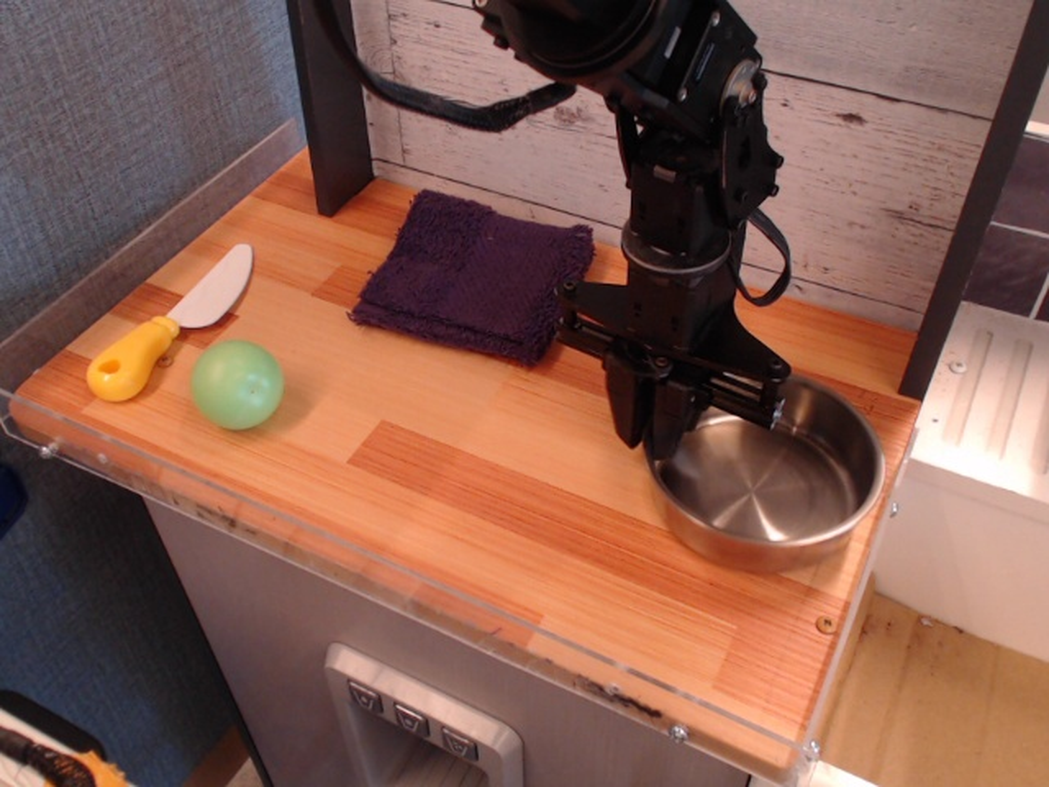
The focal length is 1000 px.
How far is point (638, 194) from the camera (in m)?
0.352
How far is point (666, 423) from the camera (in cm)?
41.6
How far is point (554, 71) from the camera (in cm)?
25.7
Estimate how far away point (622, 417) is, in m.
0.431
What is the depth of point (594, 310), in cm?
40.8
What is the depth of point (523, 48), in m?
0.254
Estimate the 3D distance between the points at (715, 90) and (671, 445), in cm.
16.9
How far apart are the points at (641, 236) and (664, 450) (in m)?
0.106
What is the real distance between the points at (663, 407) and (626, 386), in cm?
1.8
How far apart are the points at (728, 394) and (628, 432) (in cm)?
5.6
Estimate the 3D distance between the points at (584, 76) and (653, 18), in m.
0.022
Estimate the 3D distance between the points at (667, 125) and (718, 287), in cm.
9.0
